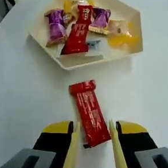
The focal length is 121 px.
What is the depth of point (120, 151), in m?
0.065
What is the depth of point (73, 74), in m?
0.180
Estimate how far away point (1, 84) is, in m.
0.157
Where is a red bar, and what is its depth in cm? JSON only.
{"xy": [92, 112], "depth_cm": 14.0}
